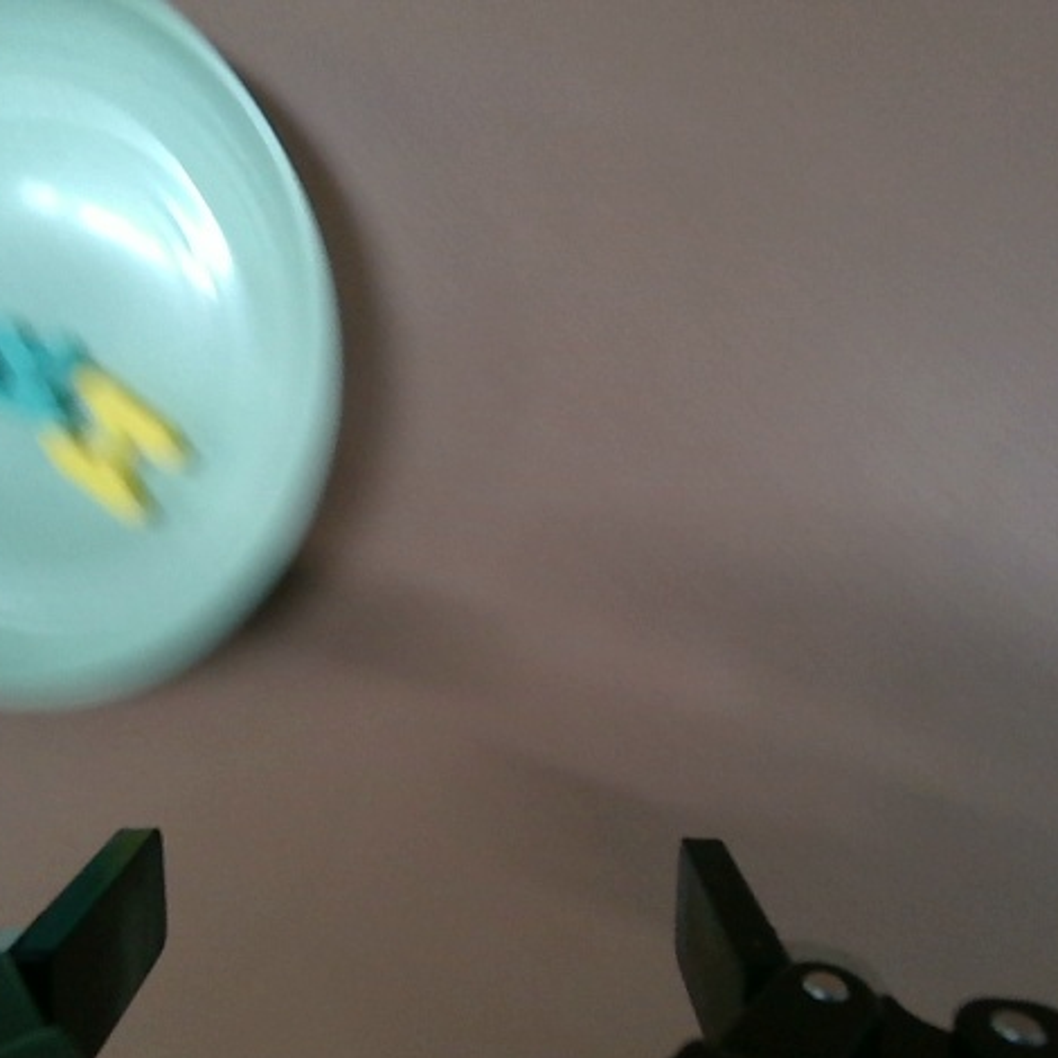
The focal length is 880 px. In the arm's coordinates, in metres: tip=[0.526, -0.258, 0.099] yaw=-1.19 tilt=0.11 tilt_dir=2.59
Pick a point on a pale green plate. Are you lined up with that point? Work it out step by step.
Pale green plate: pixel (48, 163)
Where the gripper would land: (473, 702)
Gap right in the picture ≈ -0.116 m
Gap up in the picture ≈ 0.160 m
Picture right, in the arm's axes = (cos(yaw), sin(yaw)) = (cos(-1.19), sin(-1.19)) = (0.372, -0.928)
Picture up, in the arm's axes = (-sin(yaw), cos(yaw)) = (0.928, 0.372)
Move = gap right × picture right + gap up × picture up = -0.116 × (0.372, -0.928) + 0.160 × (0.928, 0.372) = (0.105, 0.167) m
Target = tip + move = (0.526, -0.258) + (0.105, 0.167) = (0.631, -0.091) m
Distance to move = √(0.105² + 0.167²) = 0.197 m
Lined up (within 0.02 m)? 0.197 ≥ 0.02, so no
